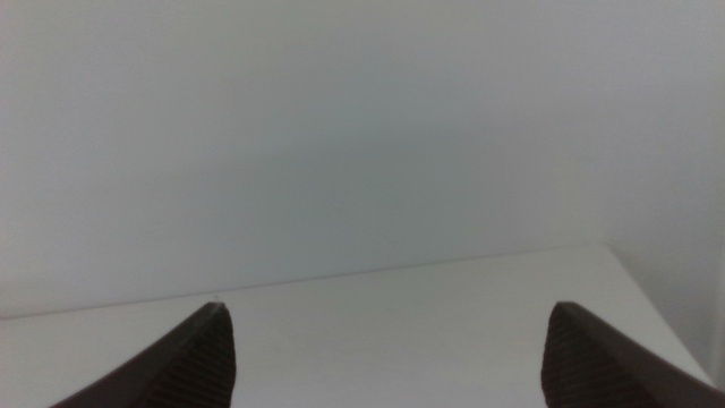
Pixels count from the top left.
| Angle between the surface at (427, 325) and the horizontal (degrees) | 0 |
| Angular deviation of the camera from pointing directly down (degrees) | 67 |
